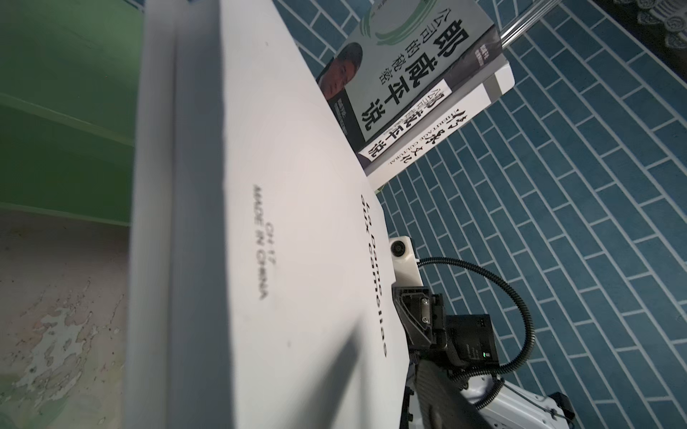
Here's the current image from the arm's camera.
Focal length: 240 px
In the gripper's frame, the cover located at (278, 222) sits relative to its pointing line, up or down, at 6 cm up.
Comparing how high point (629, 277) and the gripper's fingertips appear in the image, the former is higher.
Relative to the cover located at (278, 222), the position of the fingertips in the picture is lower.
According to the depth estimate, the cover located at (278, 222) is 6 cm from the camera.
